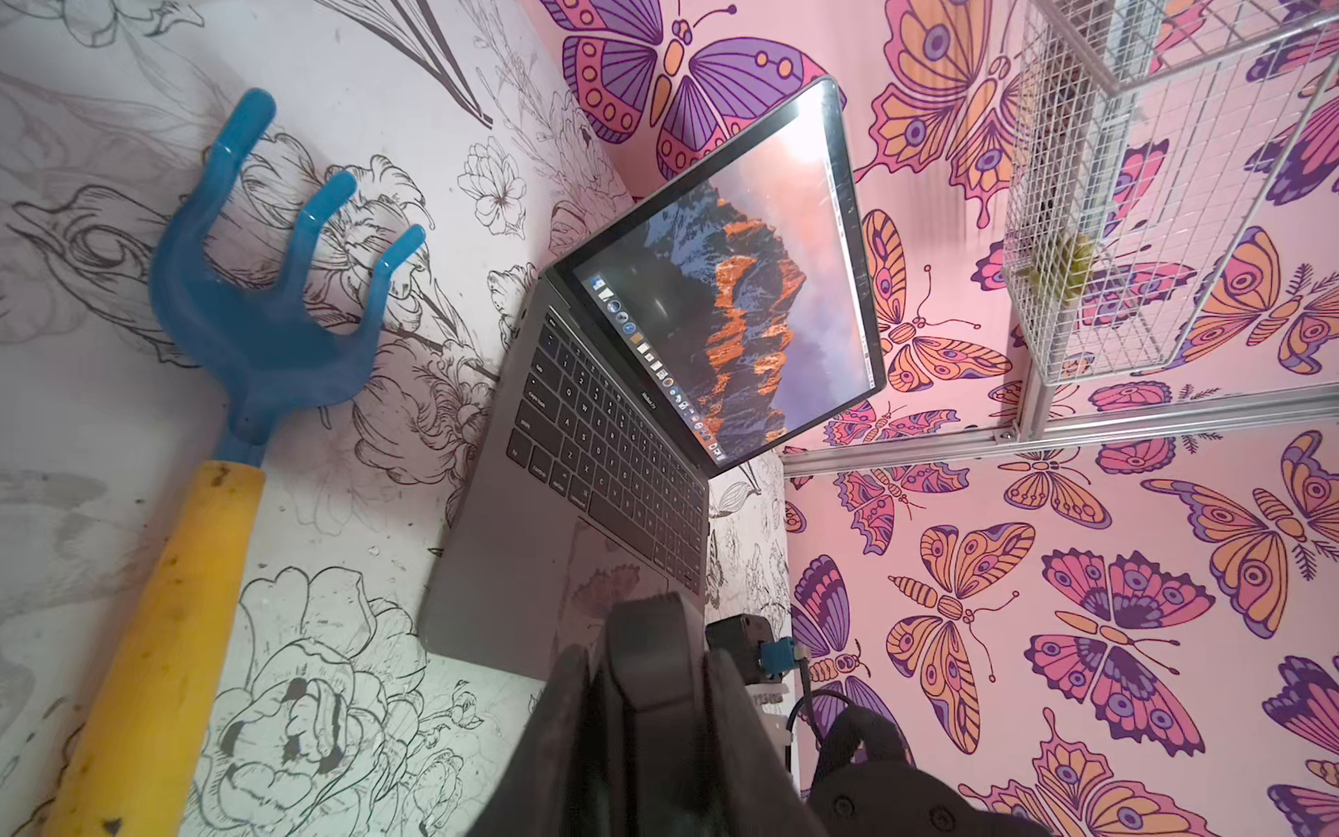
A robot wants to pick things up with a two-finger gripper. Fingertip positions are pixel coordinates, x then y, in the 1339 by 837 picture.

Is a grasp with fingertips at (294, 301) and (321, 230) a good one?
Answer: No

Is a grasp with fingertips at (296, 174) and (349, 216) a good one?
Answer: Yes

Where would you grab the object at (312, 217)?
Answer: [[274, 175], [358, 225]]

